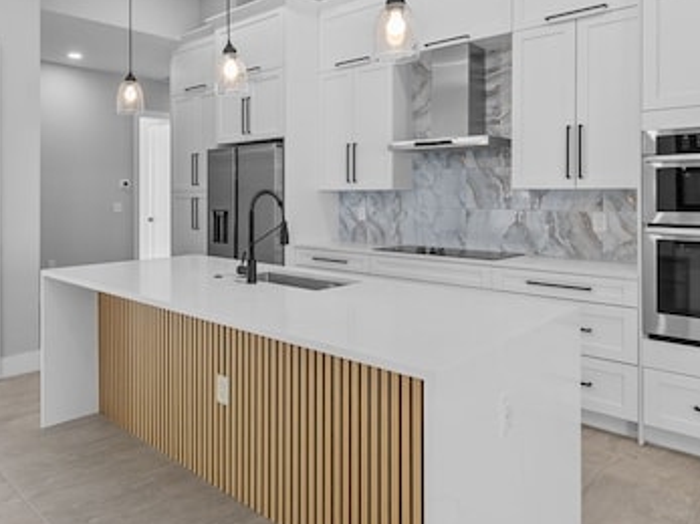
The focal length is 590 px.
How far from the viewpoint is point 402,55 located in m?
2.32

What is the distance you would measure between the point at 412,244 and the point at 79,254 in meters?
4.37

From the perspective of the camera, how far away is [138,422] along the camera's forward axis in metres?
2.94

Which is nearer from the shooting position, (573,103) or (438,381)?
(438,381)

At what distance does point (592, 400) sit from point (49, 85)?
614cm

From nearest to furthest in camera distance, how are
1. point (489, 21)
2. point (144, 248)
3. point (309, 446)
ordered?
point (309, 446), point (489, 21), point (144, 248)

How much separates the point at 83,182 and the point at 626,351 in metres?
5.92

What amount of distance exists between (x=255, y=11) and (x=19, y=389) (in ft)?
10.7

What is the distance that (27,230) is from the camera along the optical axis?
3790 millimetres

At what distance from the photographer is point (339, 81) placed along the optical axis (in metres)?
4.44

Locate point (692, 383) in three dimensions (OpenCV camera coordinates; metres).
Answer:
(1.50, 0.53, 3.09)

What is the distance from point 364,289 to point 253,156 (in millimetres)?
2432

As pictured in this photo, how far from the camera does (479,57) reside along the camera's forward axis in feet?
13.1

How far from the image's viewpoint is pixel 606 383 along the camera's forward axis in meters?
3.34

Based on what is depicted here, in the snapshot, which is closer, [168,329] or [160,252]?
[168,329]

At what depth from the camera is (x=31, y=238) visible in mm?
3822

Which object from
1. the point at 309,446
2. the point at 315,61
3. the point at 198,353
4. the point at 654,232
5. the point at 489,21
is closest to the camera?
the point at 309,446

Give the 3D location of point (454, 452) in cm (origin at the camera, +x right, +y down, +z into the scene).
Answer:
(23, 44, 152)

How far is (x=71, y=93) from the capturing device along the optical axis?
6464 millimetres

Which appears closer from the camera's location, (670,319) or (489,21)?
(670,319)

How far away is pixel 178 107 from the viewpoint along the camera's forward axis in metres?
5.19

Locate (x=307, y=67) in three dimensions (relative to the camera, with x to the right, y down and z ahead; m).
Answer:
(-0.35, -1.53, 4.51)

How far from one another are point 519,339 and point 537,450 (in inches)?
14.9
